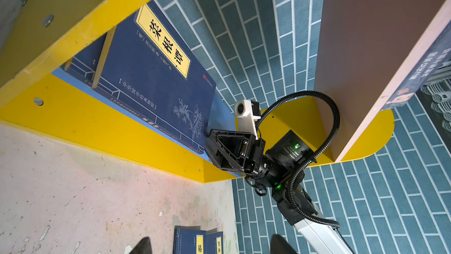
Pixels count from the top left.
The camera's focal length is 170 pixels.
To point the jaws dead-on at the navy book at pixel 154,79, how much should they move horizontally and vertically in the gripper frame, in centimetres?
You'd move 6.4 cm to the left and 5.9 cm up.

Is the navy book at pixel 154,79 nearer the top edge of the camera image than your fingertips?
Yes.

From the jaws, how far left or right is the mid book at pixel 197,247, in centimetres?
About 3.2 cm to the left.

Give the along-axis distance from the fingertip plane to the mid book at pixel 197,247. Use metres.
0.247 m from the fingertips.

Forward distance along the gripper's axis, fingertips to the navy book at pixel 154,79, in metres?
About 0.156 m along the axis.

